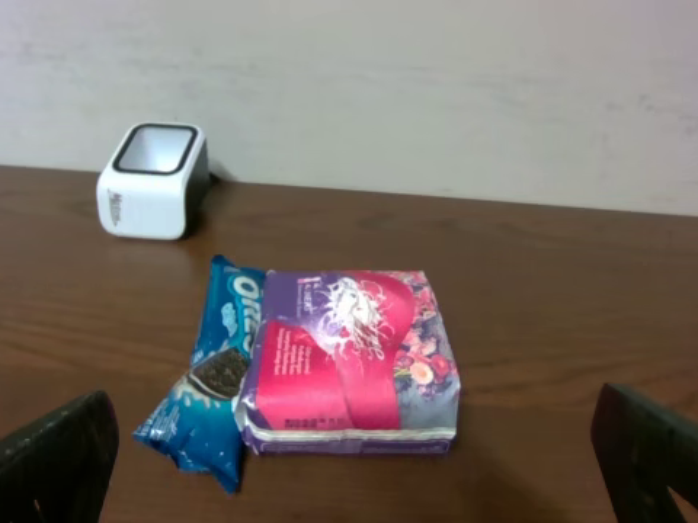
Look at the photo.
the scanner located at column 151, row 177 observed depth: 45.1cm
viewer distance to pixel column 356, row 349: 26.5cm
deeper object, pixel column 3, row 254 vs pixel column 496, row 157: Pixel column 496, row 157
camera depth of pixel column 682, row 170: 56.6cm
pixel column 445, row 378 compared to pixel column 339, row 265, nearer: Pixel column 445, row 378
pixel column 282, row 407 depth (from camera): 24.4cm
